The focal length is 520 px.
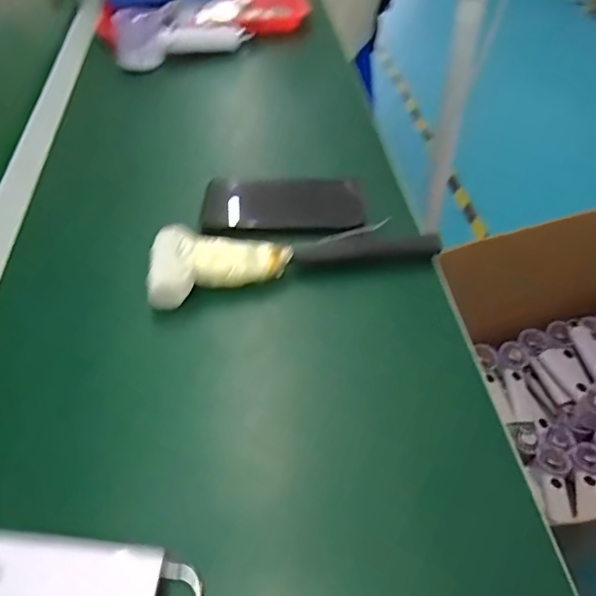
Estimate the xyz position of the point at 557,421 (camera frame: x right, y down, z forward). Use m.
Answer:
(0.549, 0.262, 1.099)

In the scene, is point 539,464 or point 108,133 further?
point 539,464

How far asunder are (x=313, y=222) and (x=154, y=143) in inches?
14.52

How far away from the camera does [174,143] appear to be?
76.2cm

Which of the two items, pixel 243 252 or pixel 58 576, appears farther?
pixel 243 252

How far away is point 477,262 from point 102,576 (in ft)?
2.683

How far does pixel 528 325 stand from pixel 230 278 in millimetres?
933

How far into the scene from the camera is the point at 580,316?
116.4cm

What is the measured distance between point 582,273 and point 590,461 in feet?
1.205

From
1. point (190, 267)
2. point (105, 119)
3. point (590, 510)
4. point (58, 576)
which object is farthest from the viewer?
point (590, 510)

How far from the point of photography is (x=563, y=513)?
37.78 inches

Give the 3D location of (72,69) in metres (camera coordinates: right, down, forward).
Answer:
(-0.307, -0.312, 0.708)

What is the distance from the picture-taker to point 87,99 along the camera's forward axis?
0.714m

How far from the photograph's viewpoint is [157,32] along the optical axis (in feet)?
2.468

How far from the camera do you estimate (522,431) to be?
1068 millimetres

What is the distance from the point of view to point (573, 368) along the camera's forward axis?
113.9 centimetres

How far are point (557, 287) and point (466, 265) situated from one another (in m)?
0.222

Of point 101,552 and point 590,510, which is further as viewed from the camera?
point 590,510

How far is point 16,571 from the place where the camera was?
0.896 feet

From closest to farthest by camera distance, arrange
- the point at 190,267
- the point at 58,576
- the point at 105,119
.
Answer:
the point at 58,576
the point at 190,267
the point at 105,119

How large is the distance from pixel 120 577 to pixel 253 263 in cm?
24.9

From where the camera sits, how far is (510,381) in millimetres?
1126

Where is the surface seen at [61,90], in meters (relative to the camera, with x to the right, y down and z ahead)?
(-0.316, -0.277, 0.694)
